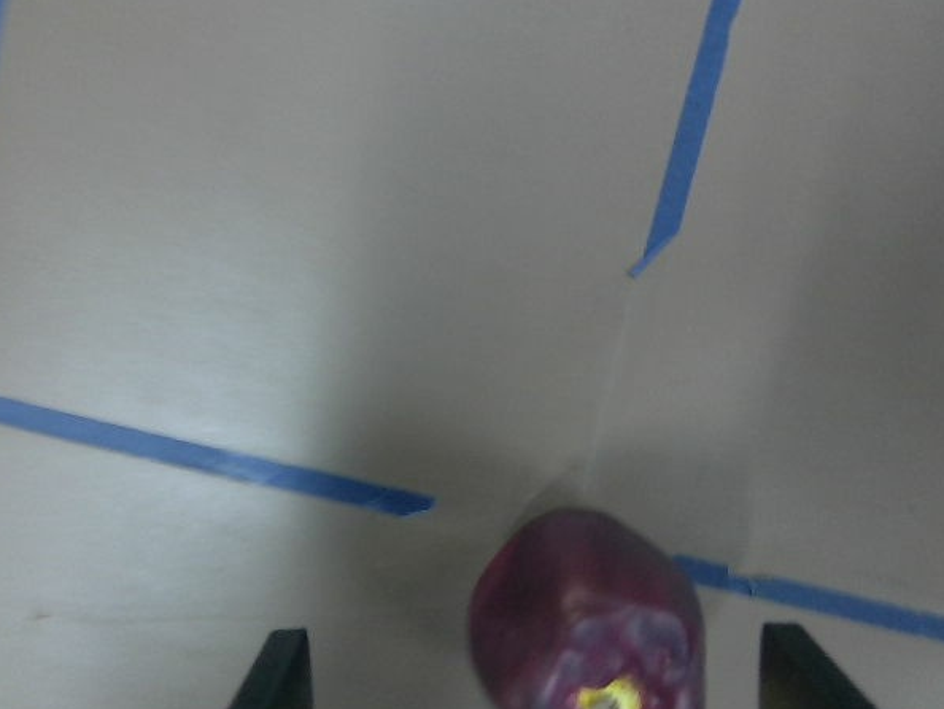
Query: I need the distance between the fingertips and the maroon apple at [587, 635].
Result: 4.3 cm.
